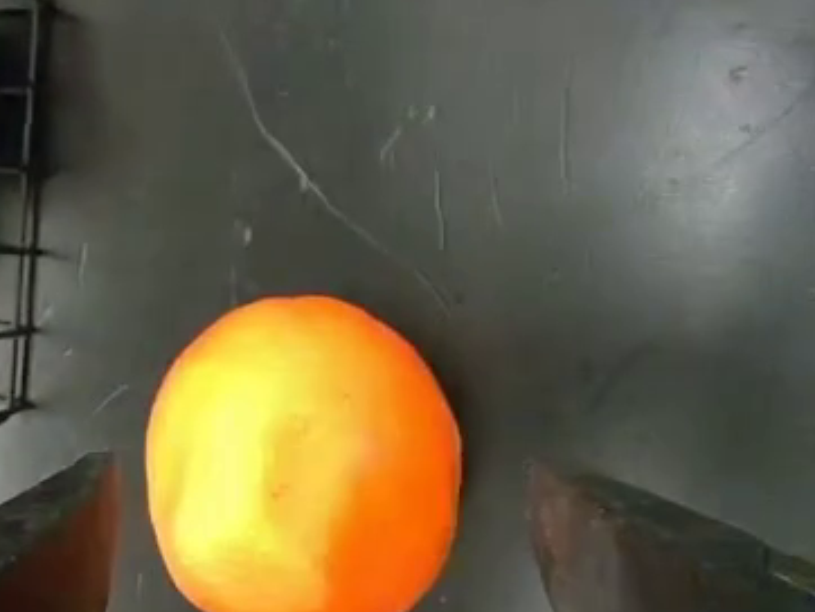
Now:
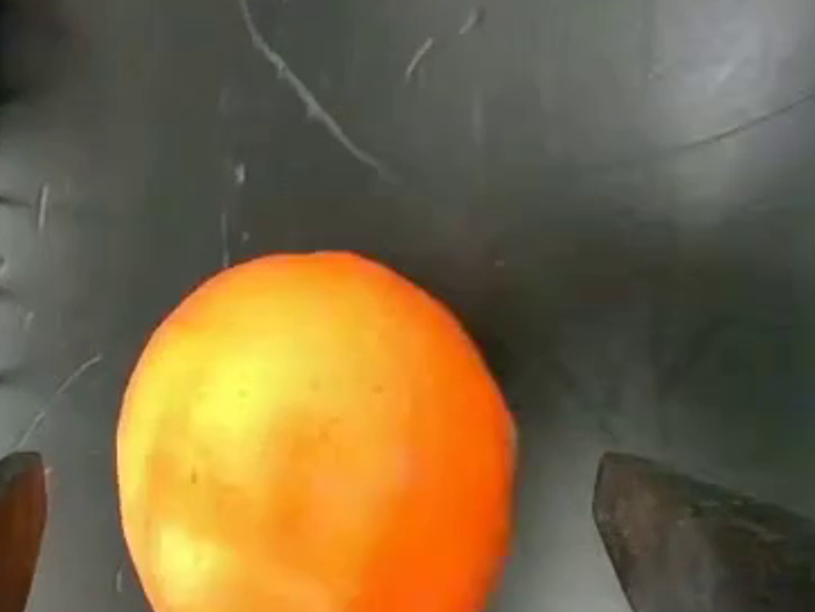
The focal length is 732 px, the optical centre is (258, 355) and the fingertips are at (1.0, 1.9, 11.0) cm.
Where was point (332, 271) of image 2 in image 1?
[314, 309]
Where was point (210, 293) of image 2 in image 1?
[217, 329]
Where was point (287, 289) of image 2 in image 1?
[277, 323]
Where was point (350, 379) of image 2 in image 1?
[325, 389]
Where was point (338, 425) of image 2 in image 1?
[316, 424]
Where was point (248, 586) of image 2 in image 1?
[247, 553]
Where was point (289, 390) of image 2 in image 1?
[278, 399]
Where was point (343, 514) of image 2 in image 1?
[321, 493]
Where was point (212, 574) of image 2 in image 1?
[218, 544]
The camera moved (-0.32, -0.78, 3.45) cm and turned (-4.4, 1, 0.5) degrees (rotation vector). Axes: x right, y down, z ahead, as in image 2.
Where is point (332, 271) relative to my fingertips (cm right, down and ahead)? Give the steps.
Match in image 1: (314, 309)
Lens distortion: small
Without the rotation = (314, 309) rotated by (4.4, -1, -0.5) degrees = (301, 252)
Disparity in x = 301 - 332 = -31 px
Pixels from centre = 301 - 258 = 43 px
Depth = (focal length · move right - pixels from centre · move ahead) / disparity = (732 · (-0.32) - 43 · 3.45) / (-31) = (-234.24 - 148.35) / (-31) = -382.59 / (-31) = 12.3 cm
Right of the camera = (x - centre x) · depth / focal length = (332 - 258) · 12.3 / 732 = 1.2 cm
Down from the camera = (y - centre y) · depth / focal length = (271 - 355) · 12.3 / 732 = -1.4 cm
Offset = (right, down, depth) - fingertips = (1.2, -1.4, 12.3) - (1.0, 1.9, 11.0) = (0.2, -3.3, 1.3) cm
If I closed now, would that point be between the fingertips? no
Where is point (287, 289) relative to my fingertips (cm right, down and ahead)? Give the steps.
Match in image 1: (277, 323)
Lens distortion: small
Without the rotation = (277, 323) rotated by (4.4, -1, -0.5) degrees = (264, 266)
Disparity in x = 264 - 287 = -23 px
Pixels from centre = 264 - 258 = 6 px
Depth = (focal length · move right - pixels from centre · move ahead) / disparity = (732 · (-0.32) - 6 · 3.45) / (-23) = (-234.24 - 20.7) / (-23) = -254.94 / (-23) = 11.1 cm
Right of the camera = (x - centre x) · depth / focal length = (287 - 258) · 11.1 / 732 = 0.4 cm
Down from the camera = (y - centre y) · depth / focal length = (289 - 355) · 11.1 / 732 = -1.0 cm
Offset = (right, down, depth) - fingertips = (0.4, -1.0, 11.1) - (1.0, 1.9, 11.0) = (-0.6, -2.9, 0.1) cm
If I closed now, would that point be between the fingertips? no
